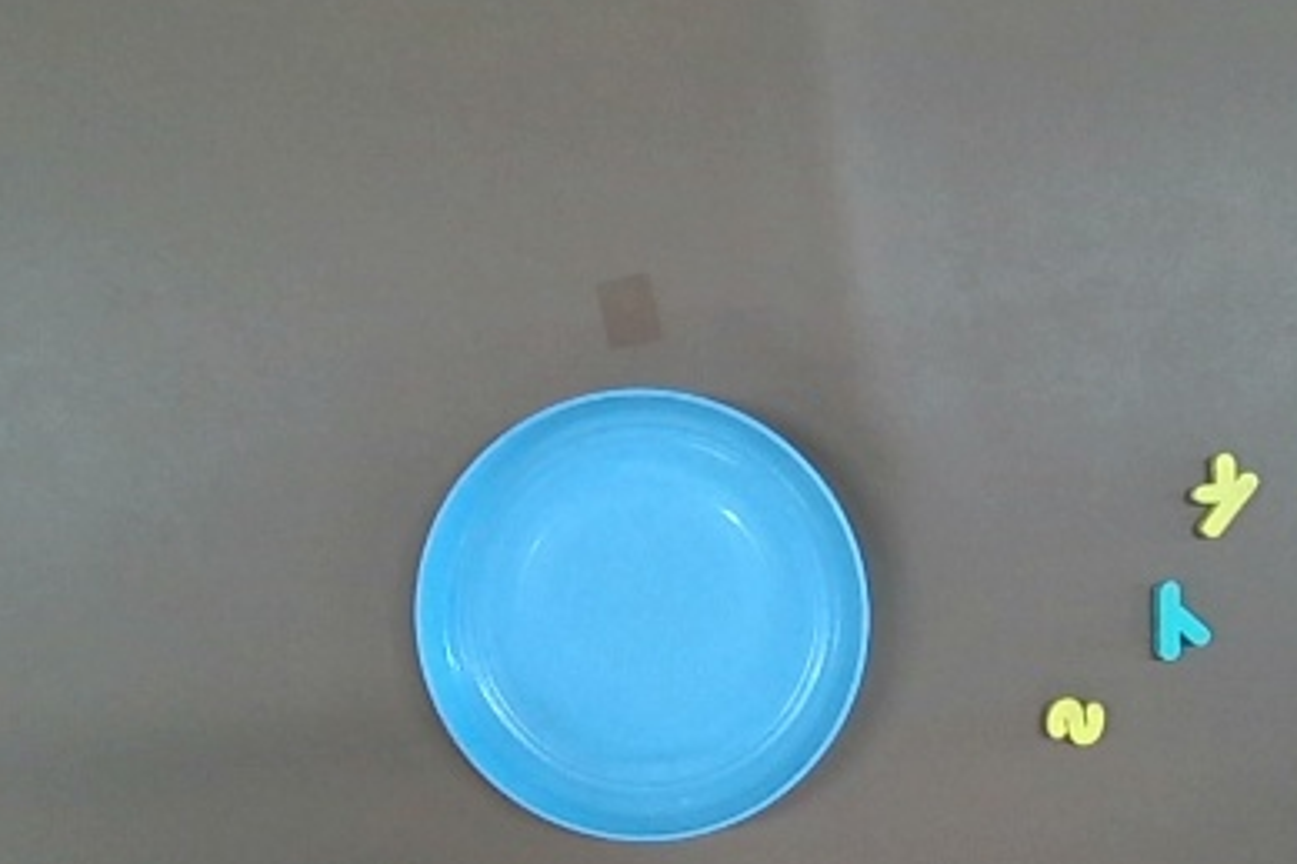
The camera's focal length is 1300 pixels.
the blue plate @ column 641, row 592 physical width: 0.197 m
